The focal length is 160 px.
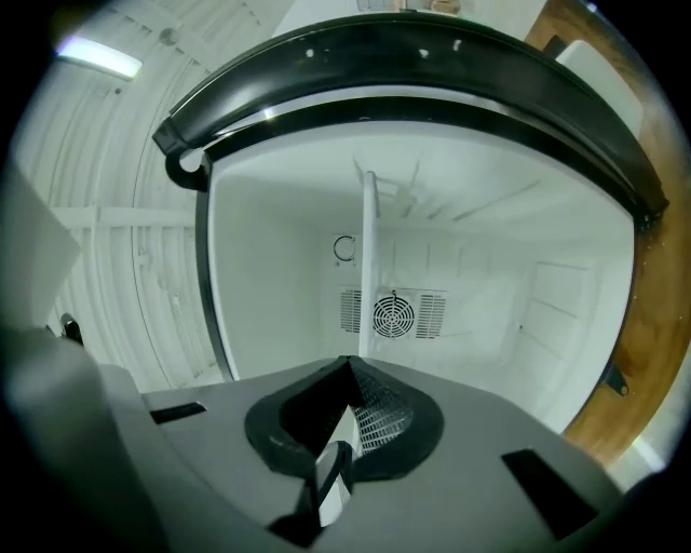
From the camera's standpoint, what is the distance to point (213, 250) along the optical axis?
107 mm

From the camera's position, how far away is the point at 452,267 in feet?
0.86

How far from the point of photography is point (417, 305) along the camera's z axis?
0.28m

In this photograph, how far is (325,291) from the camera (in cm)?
30.7

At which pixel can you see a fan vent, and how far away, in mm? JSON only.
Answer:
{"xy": [394, 314], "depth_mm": 289}

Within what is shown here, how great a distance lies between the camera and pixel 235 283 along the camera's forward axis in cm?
13.9

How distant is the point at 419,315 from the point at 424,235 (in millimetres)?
144

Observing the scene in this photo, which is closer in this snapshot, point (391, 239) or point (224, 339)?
point (224, 339)

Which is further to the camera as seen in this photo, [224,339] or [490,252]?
[490,252]

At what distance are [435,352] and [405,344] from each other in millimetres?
68

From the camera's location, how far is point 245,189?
0.414 ft

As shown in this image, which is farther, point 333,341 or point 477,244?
point 333,341

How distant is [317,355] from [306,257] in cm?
20.4

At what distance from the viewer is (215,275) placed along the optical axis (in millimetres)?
112

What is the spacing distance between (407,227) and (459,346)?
25.5 cm

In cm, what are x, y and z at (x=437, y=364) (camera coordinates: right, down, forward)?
(18.8, 18.5, 29.1)

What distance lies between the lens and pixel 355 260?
0.29 m

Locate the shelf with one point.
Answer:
(367,260)

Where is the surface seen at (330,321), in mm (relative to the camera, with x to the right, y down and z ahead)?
(-33, 91, 317)
